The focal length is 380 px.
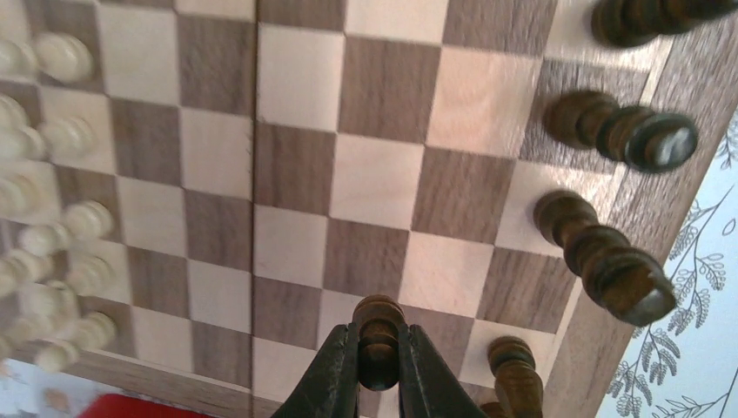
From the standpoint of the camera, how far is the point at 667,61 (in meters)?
0.105

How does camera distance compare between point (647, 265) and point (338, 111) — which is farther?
point (338, 111)

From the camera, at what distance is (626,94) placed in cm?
11.0

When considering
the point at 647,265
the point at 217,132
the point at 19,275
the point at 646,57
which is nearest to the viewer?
the point at 647,265

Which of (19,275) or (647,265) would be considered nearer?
(647,265)

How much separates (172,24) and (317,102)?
5.5 cm

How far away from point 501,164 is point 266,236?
0.293 feet

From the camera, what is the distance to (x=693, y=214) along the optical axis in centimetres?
14.1

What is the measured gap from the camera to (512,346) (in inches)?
5.42

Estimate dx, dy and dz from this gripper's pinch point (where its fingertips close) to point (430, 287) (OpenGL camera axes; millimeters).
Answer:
(20, 5, -46)

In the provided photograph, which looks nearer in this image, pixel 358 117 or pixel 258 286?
pixel 358 117

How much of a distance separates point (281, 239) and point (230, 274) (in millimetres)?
30

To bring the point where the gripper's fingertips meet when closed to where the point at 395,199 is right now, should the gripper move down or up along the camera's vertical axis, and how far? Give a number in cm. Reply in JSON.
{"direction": "up", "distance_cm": 3.7}

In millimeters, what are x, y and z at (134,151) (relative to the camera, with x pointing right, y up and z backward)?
(-91, 22, -144)

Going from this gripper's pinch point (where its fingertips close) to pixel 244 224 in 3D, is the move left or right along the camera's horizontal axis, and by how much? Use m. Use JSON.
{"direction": "left", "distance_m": 0.051}

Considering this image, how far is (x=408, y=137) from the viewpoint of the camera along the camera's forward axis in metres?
0.124

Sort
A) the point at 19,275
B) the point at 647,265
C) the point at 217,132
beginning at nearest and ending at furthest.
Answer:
the point at 647,265 < the point at 217,132 < the point at 19,275

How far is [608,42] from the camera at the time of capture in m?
0.103

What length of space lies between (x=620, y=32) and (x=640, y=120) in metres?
0.038

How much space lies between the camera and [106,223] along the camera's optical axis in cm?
15.5

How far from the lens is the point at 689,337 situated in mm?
157

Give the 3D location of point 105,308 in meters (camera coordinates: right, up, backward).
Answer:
(-0.123, -0.047, -0.174)

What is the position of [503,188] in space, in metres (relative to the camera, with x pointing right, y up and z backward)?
(0.044, 0.006, -0.125)

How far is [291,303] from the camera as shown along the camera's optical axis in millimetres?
153

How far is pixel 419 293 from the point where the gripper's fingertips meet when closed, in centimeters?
5.0

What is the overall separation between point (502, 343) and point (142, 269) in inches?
5.98

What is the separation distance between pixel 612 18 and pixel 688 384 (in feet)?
0.532
